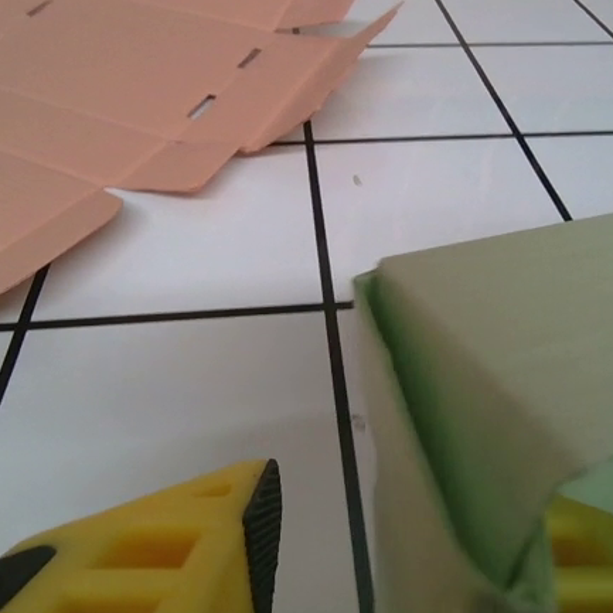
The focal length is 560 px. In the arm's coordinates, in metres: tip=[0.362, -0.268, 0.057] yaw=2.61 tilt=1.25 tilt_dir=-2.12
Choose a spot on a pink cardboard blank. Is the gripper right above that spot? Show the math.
Pink cardboard blank: pixel (47, 92)
Going straight down, the gripper lands at: (340, 585)
Gap right in the picture ≈ -0.150 m
Gap up in the picture ≈ 0.220 m
Picture right, in the arm's axes = (cos(yaw), sin(yaw)) = (cos(2.61), sin(2.61)) = (-0.862, 0.507)
Picture up, in the arm's axes = (-sin(yaw), cos(yaw)) = (-0.507, -0.862)
Move = gap right * picture right + gap up * picture up = -0.150 * (-0.862, 0.507) + 0.220 * (-0.507, -0.862) = (0.018, -0.266) m
Goal = tip + move = (0.362, -0.268) + (0.018, -0.266) = (0.380, -0.534) m
Distance to move = sqrt(0.018^2 + (-0.266)^2) = 0.267 m
Lined up (within 0.02 m)? 0.267 >= 0.02, so no
